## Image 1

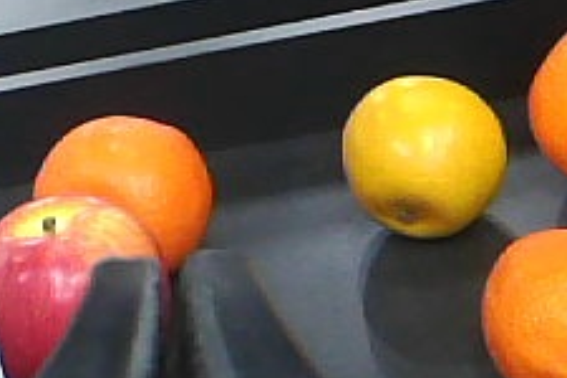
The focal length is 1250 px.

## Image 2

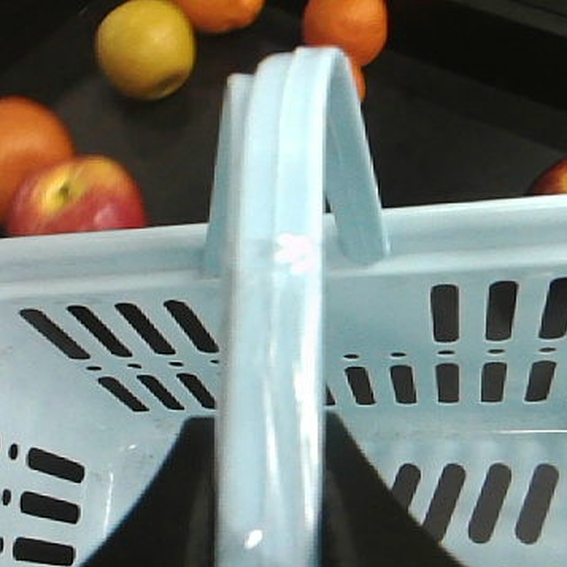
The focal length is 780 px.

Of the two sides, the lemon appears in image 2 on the left.
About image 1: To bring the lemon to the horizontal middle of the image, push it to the left.
